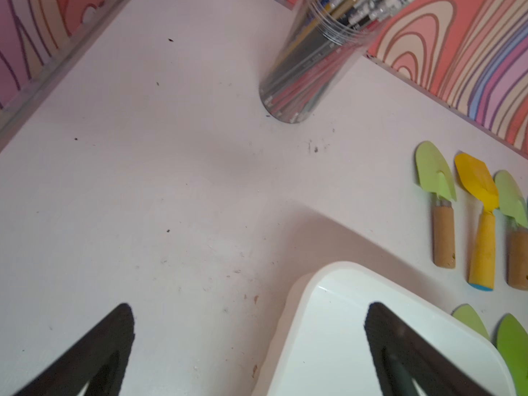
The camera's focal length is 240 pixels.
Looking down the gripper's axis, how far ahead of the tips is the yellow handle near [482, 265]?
about 18.4 cm
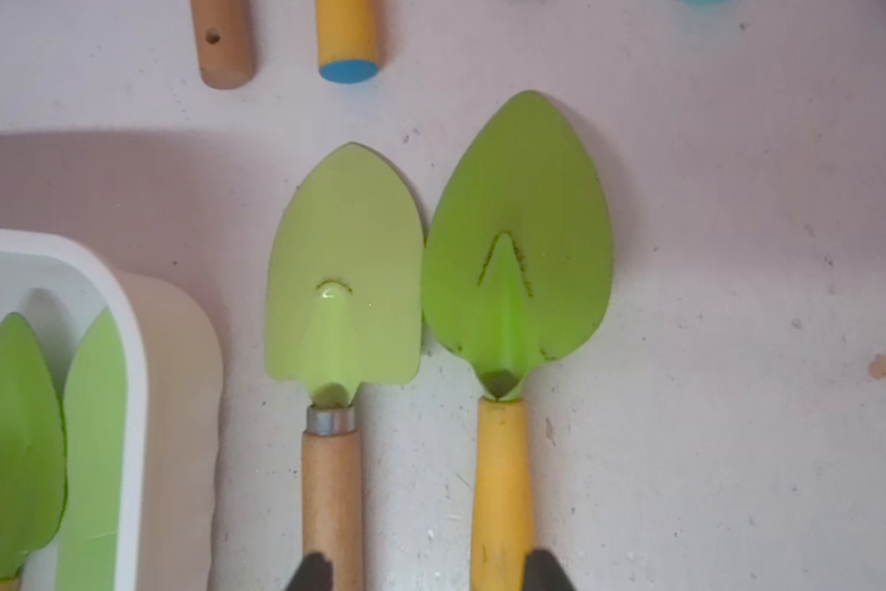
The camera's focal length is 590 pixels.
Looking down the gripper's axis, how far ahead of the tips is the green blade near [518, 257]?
about 12.3 cm
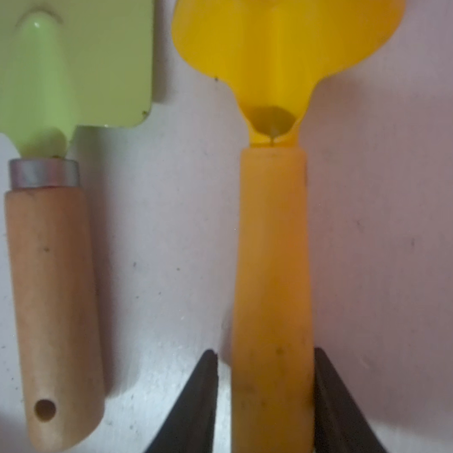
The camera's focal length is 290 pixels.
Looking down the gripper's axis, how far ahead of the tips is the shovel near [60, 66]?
about 3.8 cm
